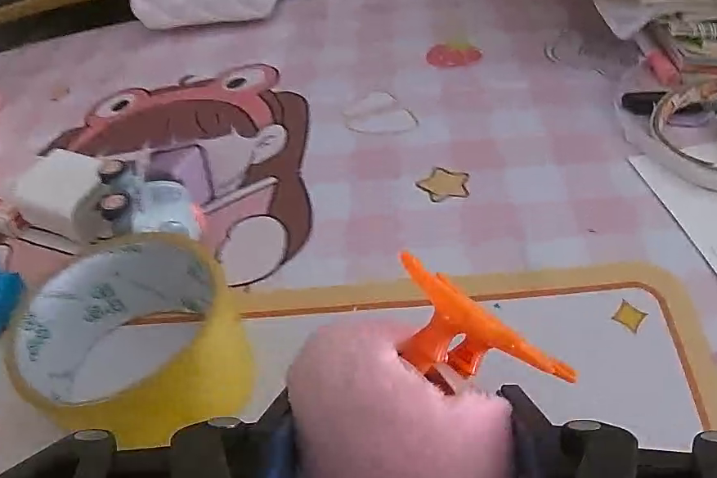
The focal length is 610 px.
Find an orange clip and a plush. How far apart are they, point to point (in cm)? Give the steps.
Orange clip: pixel (456, 316), depth ≈ 11.8 cm
Plush: pixel (406, 471), depth ≈ 10.3 cm
Offset in the image plane ≈ 2.8 cm
Depth offset = 11.8 - 10.3 = 1.5 cm
Distance = √(offset in the image plane² + depth offset²) = √(2.8² + 1.5²) = 3.2 cm
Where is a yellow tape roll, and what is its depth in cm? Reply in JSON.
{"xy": [143, 275], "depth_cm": 22.9}
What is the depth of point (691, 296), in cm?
22.8
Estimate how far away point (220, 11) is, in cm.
43.5
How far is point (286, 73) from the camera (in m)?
0.39
